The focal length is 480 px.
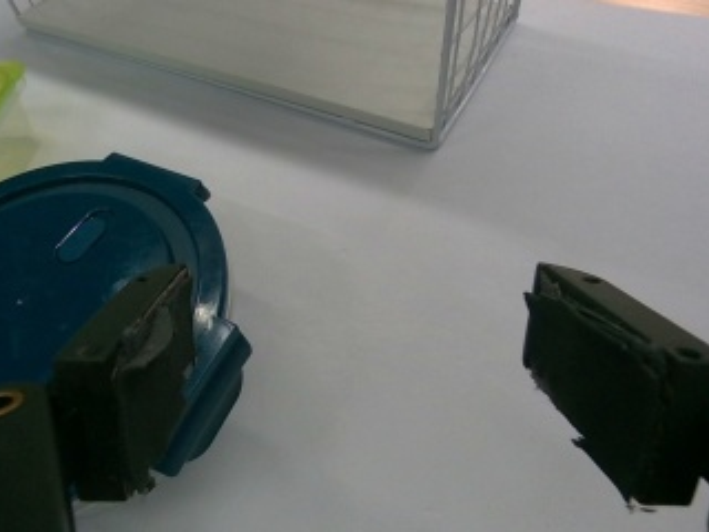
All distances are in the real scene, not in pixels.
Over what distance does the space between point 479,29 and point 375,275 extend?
0.676ft

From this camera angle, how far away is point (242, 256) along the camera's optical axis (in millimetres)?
261

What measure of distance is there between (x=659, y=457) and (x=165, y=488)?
18.6 cm

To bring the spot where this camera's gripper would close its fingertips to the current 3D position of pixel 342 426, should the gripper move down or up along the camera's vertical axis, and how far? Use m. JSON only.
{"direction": "down", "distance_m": 0.063}

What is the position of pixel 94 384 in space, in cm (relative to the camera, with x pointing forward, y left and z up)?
(6.5, 3.7, -1.7)

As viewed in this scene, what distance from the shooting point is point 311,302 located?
0.243 metres

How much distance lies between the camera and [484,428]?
0.678 ft

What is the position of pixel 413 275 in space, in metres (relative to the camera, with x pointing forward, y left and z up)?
(0.250, -0.030, -0.005)

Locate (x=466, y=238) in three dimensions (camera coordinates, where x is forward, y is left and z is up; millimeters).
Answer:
(263, -59, 15)

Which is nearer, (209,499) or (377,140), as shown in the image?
(209,499)

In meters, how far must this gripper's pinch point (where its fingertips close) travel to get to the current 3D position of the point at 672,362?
0.062

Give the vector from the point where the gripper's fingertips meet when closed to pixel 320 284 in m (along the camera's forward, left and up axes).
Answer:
(0.136, 0.018, -0.003)

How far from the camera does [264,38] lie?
35.4 centimetres

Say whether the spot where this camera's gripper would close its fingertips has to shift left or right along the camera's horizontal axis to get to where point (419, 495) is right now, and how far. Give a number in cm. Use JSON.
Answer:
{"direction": "right", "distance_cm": 2.5}

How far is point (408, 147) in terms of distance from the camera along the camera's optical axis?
0.303 metres

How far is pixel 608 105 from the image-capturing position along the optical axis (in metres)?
0.317

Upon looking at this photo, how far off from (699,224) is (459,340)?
0.474 feet

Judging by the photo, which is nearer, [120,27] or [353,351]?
[353,351]

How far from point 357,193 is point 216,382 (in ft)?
0.535

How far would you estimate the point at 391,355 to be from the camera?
226 mm

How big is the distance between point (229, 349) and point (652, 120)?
29.4cm

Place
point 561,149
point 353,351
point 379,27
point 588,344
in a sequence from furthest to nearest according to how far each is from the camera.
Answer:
point 379,27
point 561,149
point 353,351
point 588,344

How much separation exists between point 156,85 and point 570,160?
0.965ft

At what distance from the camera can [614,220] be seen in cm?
26.5

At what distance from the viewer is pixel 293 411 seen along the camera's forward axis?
0.213 m

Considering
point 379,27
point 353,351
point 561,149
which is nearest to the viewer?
point 353,351

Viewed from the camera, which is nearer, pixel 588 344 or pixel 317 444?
pixel 588 344
